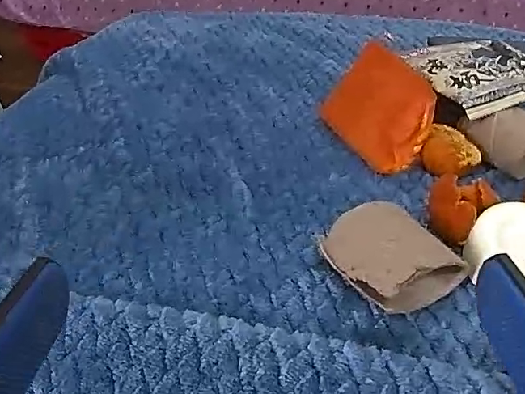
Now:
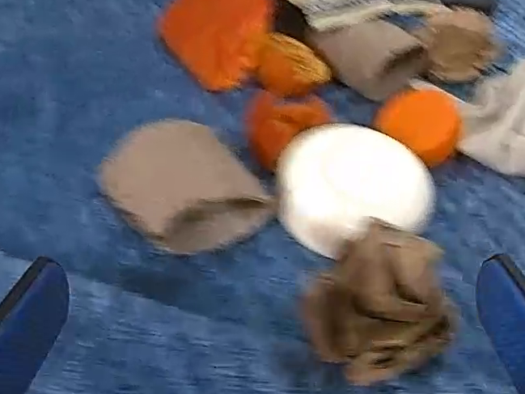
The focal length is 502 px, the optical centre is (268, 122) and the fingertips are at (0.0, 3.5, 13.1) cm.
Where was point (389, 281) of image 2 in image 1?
out of view
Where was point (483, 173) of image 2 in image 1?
out of view
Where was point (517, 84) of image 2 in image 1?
out of view
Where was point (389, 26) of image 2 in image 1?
out of view
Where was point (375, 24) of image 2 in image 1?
[514, 111]
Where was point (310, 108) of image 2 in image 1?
[478, 189]
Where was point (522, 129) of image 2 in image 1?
out of view
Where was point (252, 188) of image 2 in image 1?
[455, 256]
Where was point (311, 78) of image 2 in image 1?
[469, 161]
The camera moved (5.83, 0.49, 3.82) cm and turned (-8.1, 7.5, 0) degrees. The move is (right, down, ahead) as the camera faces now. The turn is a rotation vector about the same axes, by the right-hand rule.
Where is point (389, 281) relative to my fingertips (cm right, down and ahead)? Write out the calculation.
Same point in image 1: out of view, so can't triangulate
Depth: about 12.7 cm
Right of the camera: about 3.2 cm
Down from the camera: about 4.3 cm
From the fingertips = (right, down, depth) - fingertips = (3.2, 4.3, 12.7) - (0.0, 3.5, 13.1) = (3.2, 0.8, -0.4) cm
Between the fingers? maybe
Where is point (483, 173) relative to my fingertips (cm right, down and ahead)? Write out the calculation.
Same point in image 1: out of view, so can't triangulate
Depth: about 21.6 cm
Right of the camera: about 9.9 cm
Down from the camera: about 2.4 cm
From the fingertips = (right, down, depth) - fingertips = (9.9, 2.4, 21.6) - (0.0, 3.5, 13.1) = (9.9, -1.1, 8.5) cm
Between the fingers? no
